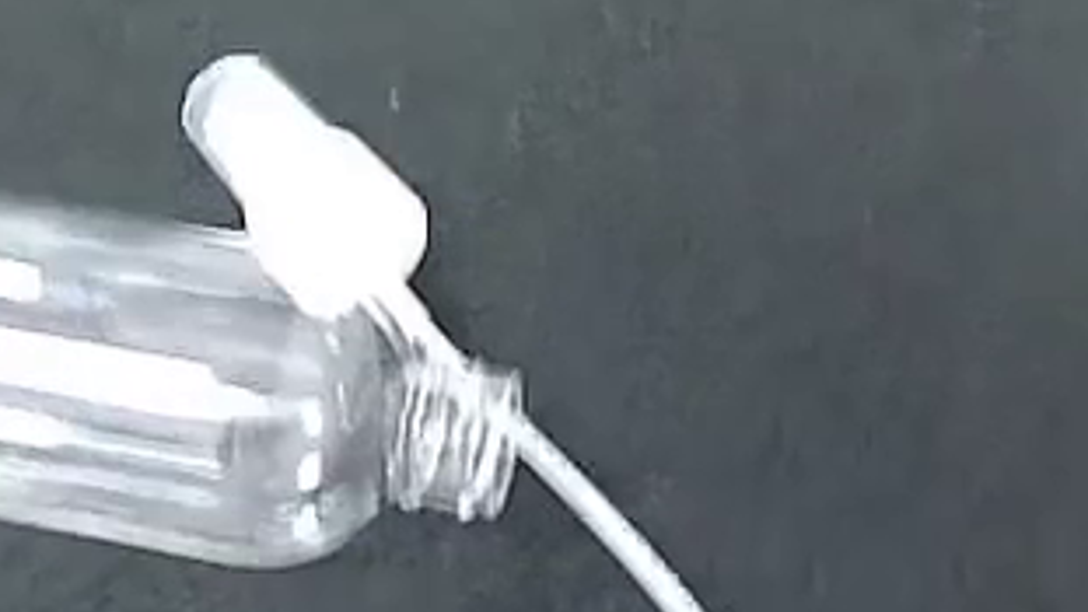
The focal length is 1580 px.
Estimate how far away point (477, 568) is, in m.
0.218
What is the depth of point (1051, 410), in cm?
23.2
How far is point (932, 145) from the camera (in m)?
0.262
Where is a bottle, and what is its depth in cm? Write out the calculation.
Position in the image: (5, 358)
Edges: (42, 524), (103, 216)
Span in the image = sqrt((103 - 42)**2 + (524 - 216)**2) = 314 px
Actual span ~ 4.3 cm
Distance from the camera = focal length * actual span / span in the image = 1580 * 4.3 / 314 = 21.6 cm
